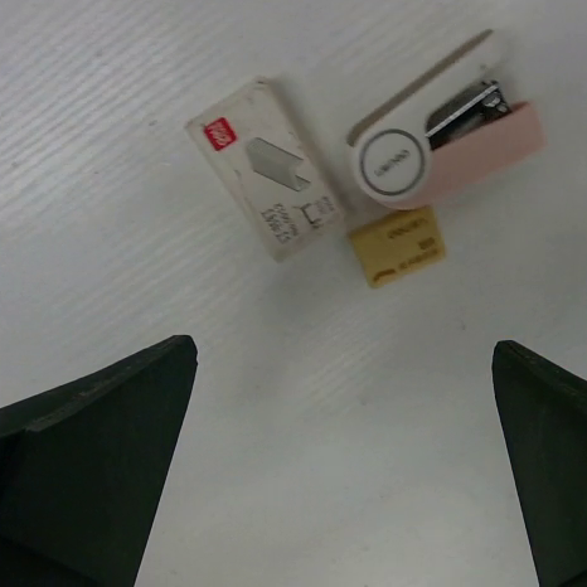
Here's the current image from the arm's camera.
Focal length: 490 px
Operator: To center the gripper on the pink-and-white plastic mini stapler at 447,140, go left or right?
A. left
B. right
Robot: B. right
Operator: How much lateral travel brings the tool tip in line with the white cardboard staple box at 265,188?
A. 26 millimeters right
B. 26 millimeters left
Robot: B. 26 millimeters left
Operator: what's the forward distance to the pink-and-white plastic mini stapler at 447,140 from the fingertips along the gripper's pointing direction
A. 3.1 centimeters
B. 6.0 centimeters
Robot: B. 6.0 centimeters
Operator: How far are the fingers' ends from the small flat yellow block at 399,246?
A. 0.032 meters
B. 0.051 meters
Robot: B. 0.051 meters
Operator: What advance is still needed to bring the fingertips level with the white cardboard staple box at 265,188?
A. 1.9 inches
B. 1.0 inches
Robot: A. 1.9 inches
